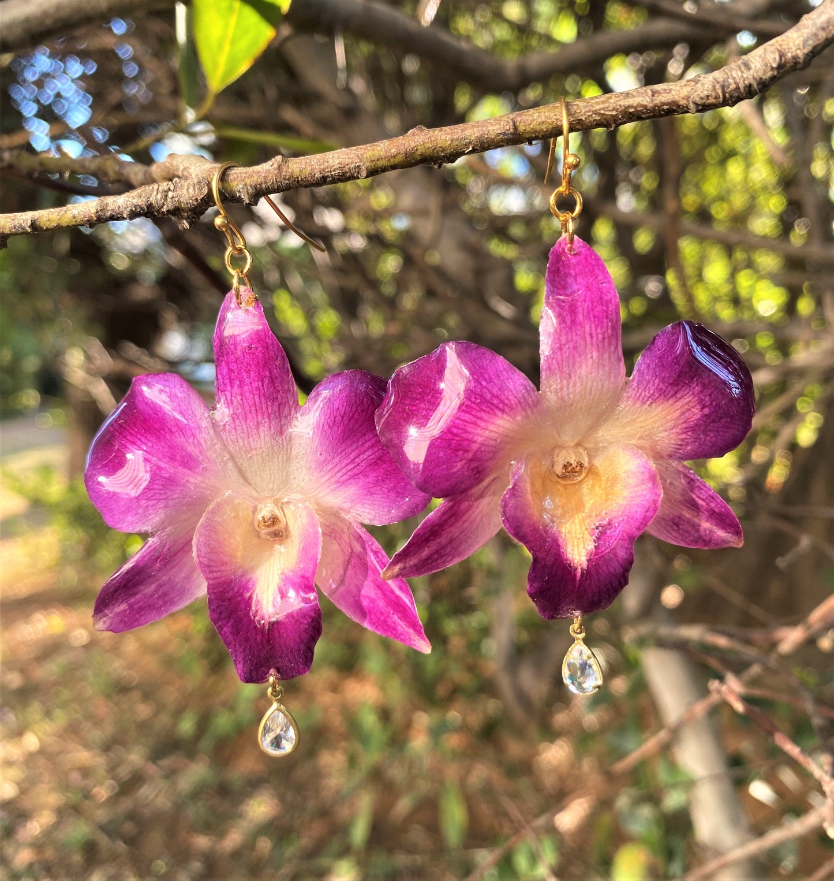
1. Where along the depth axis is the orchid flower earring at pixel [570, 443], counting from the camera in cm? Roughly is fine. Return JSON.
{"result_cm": 15}
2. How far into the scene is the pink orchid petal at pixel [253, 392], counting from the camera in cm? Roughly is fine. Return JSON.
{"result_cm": 15}
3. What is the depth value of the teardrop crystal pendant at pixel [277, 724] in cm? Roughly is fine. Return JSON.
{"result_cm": 15}
